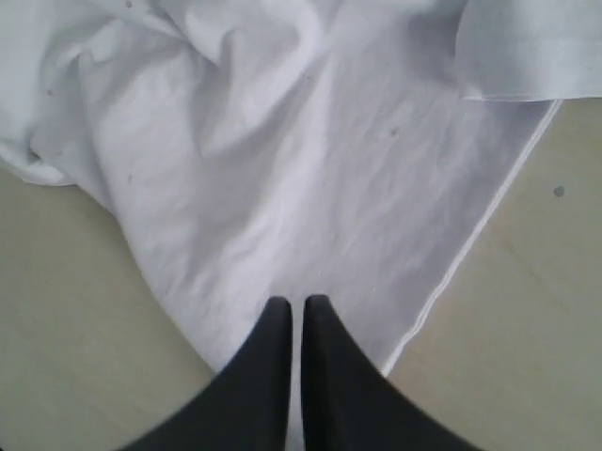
The distance from the camera to the spot at [513, 142] is 22.1cm.
From the lens, the spot at [30, 222] is about 32.6cm away.
The camera is separated from the spot at [207, 26] by 26.4cm.
The image puts the spot at [589, 42] at a depth of 20.5cm.
